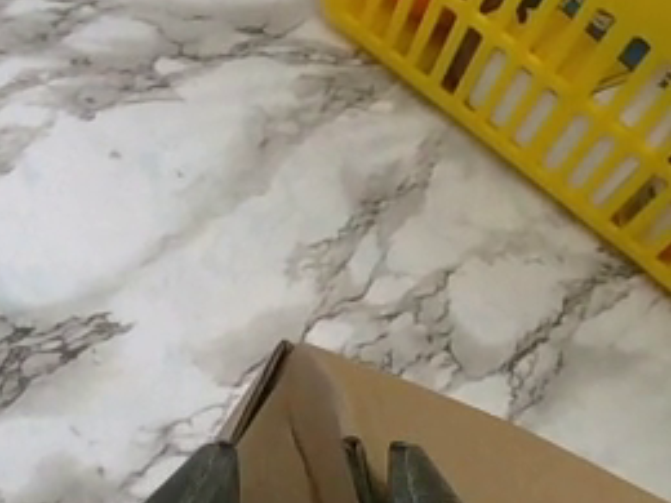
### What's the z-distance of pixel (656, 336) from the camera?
482 millimetres

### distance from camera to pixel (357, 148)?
480 millimetres

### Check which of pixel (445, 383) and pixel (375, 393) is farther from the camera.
pixel (445, 383)

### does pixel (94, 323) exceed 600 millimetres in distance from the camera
no

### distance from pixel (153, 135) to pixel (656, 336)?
252 millimetres

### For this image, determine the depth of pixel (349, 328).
422 millimetres

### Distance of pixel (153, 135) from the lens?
441 millimetres

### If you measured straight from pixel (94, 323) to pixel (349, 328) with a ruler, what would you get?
105 millimetres

